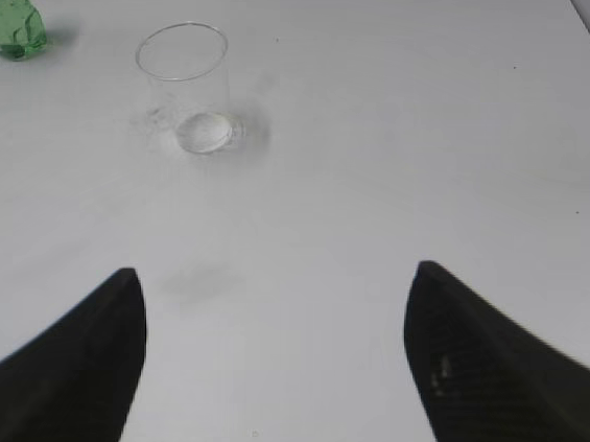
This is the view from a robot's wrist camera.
[request] Is the spot at (337, 133) or the spot at (269, 311) the nearer one?
[reply] the spot at (269, 311)
[request] closer one? the spot at (276, 18) / the spot at (71, 278)
[reply] the spot at (71, 278)
[request] Which is farther from the spot the photo was taken from, the spot at (157, 16) or the spot at (18, 326)?
[reply] the spot at (157, 16)
[request] Measure the straight-line distance from the spot at (126, 222) to the spot at (71, 278). Answer in meters.
[reply] 0.059 m
[request] Where along the depth axis is the spot at (126, 222), counting from the camera, in meters?
[reply] 0.411 m
[request] How far do you reckon the spot at (337, 133) is from the spot at (269, 311), in meters?
[reply] 0.181 m
